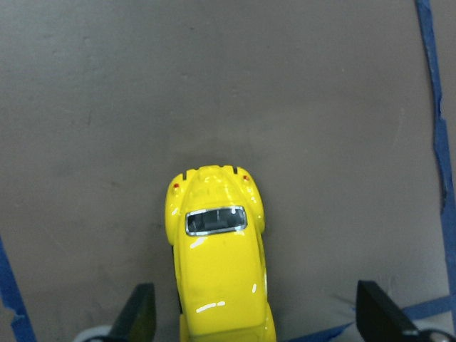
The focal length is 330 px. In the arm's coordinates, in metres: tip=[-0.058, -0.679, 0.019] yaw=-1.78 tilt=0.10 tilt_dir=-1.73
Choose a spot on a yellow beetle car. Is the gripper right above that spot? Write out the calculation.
Yellow beetle car: pixel (214, 213)
Where the gripper would land: (254, 292)
Error right in the picture ≈ -0.019 m
Error up in the picture ≈ 0.042 m
Picture right, in the arm's axes = (cos(yaw), sin(yaw)) = (cos(-1.78), sin(-1.78)) = (-0.208, -0.978)
Picture up, in the arm's axes = (-sin(yaw), cos(yaw)) = (0.978, -0.208)
Move = error right × picture right + error up × picture up = -0.019 × (-0.208, -0.978) + 0.042 × (0.978, -0.208) = (0.045, 0.010) m
Goal = tip + move = (-0.058, -0.679) + (0.045, 0.010) = (-0.013, -0.669) m
Distance to move = √(0.045² + 0.010²) = 0.046 m
Lined up (within 0.02 m)? 0.046 ≥ 0.02, so no
